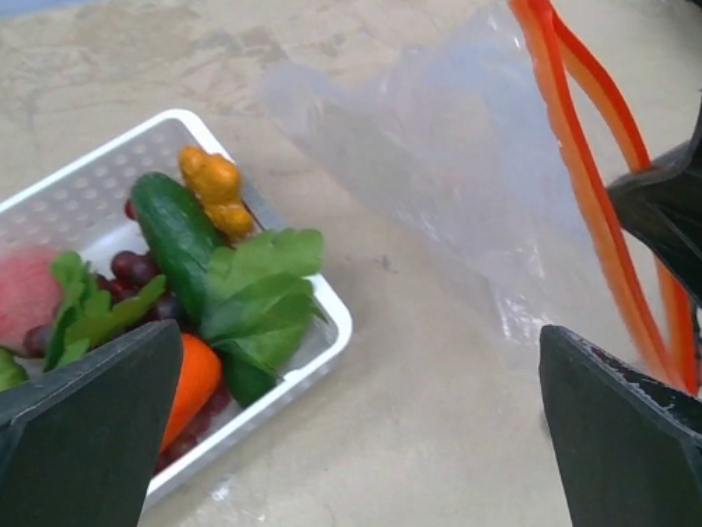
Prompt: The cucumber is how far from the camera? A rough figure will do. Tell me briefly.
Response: 38 cm from the camera.

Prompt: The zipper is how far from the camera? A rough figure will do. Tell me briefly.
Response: 20 cm from the camera.

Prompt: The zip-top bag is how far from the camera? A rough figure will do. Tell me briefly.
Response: 50 cm from the camera.

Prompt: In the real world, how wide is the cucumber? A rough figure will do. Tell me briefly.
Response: I'd say 4 cm.

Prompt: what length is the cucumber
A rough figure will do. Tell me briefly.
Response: Somewhere around 8 cm.

